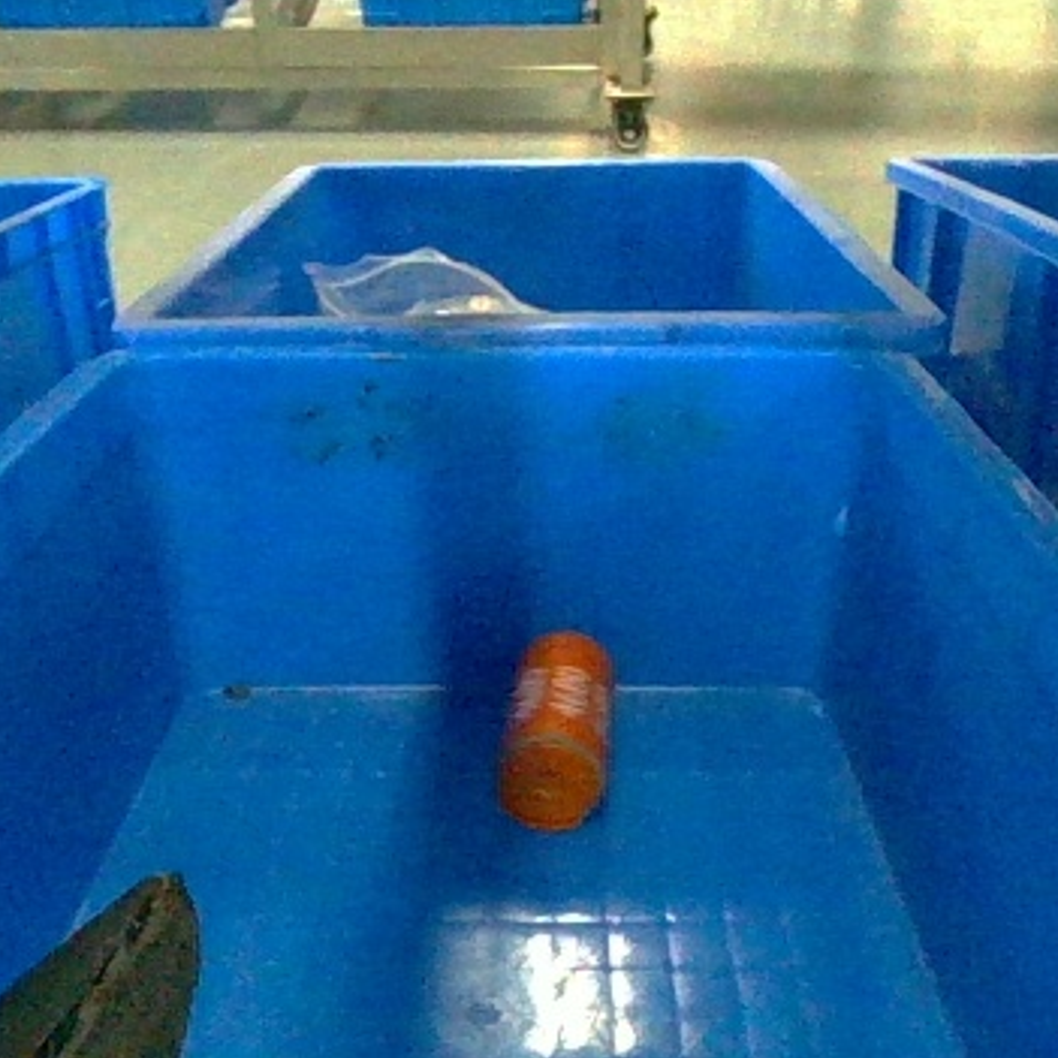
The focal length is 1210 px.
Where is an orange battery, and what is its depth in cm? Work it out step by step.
Location: (565, 685)
Endpoints: (506, 727), (608, 734)
Apparent span = sqrt((608 - 506)^2 + (734 - 727)^2) = 102 px
Actual span: about 4.1 cm
Distance = focal length * actual span / apparent span = 1210 * 4.1 / 102 = 48.6 cm
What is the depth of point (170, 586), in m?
0.526
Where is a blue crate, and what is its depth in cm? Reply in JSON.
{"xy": [746, 278], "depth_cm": 86.2}
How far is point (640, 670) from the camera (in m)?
0.547
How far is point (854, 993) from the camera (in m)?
0.402
